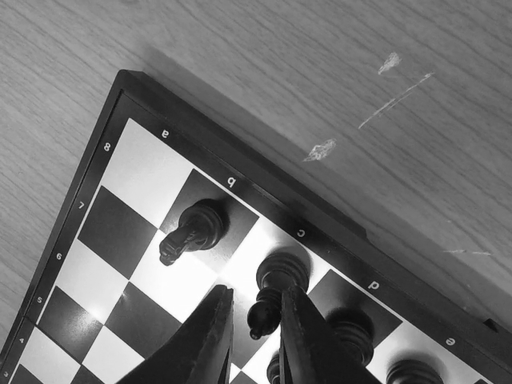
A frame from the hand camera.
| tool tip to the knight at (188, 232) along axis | 1.3 cm. |
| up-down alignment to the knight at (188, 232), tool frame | Up 1.7 cm. |
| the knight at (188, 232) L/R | Left. |
